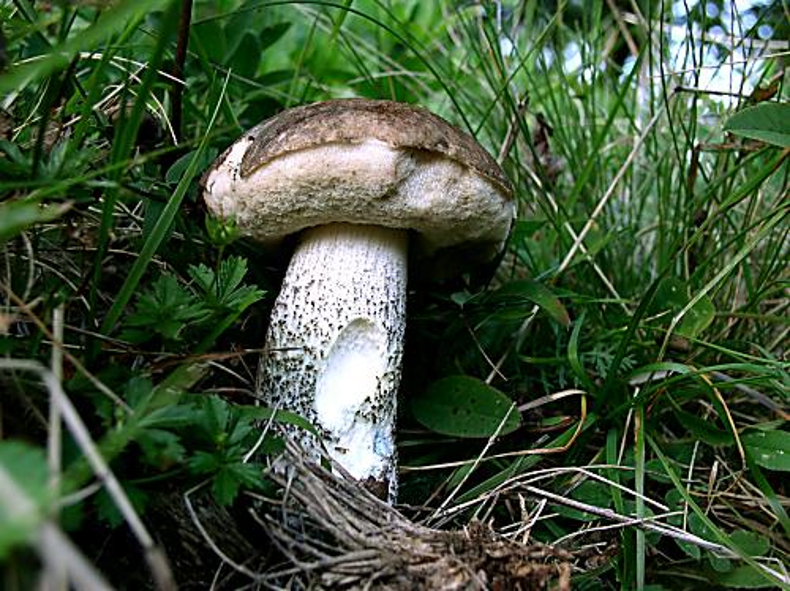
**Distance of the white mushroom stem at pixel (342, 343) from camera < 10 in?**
no

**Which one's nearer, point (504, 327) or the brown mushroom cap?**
the brown mushroom cap

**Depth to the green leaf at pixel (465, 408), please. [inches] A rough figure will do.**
14 in

